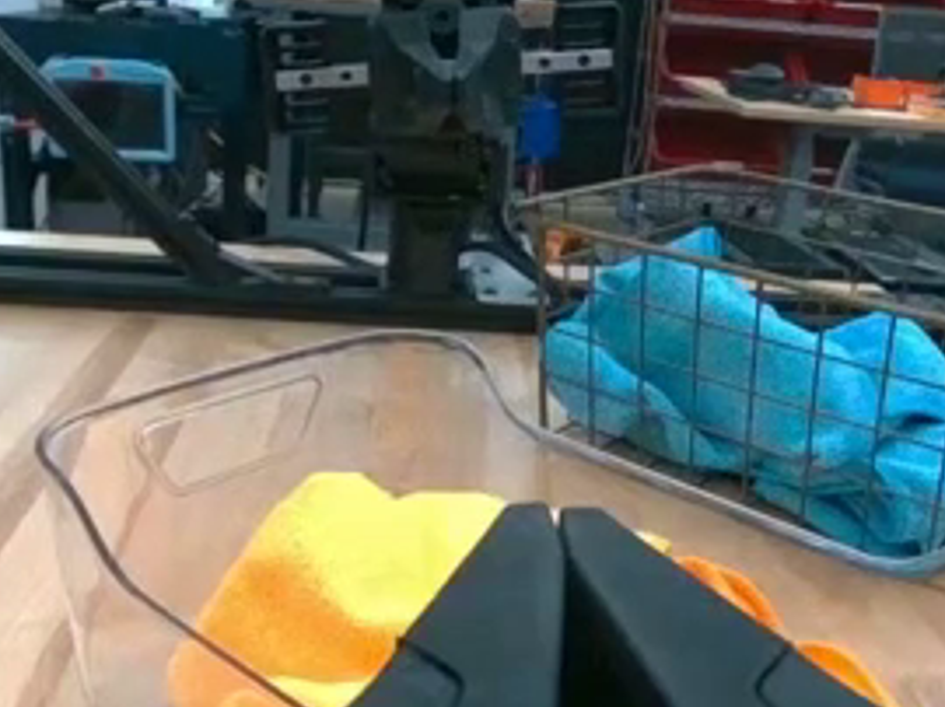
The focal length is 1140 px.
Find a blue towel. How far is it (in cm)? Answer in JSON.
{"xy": [834, 414], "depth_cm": 49.8}
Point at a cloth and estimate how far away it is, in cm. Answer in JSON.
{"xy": [351, 558], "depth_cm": 31.8}
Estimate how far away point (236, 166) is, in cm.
277.8
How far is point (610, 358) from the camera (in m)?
0.571
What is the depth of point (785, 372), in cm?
52.0
